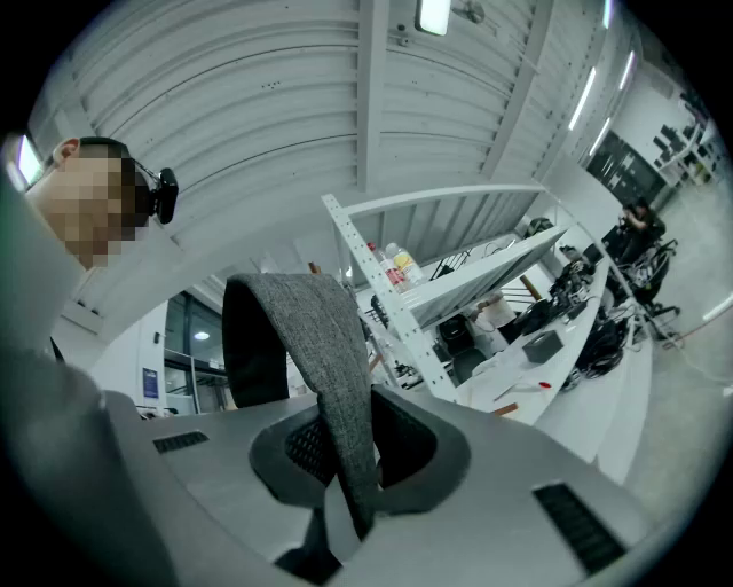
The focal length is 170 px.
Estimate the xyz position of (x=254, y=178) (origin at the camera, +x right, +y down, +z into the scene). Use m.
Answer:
(-0.899, -0.942, 1.081)

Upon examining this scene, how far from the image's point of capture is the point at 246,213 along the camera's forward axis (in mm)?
1263

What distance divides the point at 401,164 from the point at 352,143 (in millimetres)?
605

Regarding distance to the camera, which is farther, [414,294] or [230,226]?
[230,226]

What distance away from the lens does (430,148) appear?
4.877 feet

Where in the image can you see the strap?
(318, 351)

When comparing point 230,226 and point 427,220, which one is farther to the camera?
point 230,226

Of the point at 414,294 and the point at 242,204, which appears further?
the point at 242,204

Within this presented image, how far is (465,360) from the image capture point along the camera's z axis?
1.33 metres

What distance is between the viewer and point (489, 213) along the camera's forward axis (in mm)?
1041

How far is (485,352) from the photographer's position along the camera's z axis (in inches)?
50.60

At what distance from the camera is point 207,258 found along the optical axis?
1203 millimetres

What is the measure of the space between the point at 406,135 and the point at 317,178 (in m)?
0.95

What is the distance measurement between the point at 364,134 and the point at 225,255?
155.4 cm

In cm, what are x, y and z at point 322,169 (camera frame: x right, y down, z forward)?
(-39.7, -111.6, 129.6)

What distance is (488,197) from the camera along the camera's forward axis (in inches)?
34.59

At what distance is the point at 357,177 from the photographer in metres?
1.47

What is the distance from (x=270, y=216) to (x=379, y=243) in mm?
1207
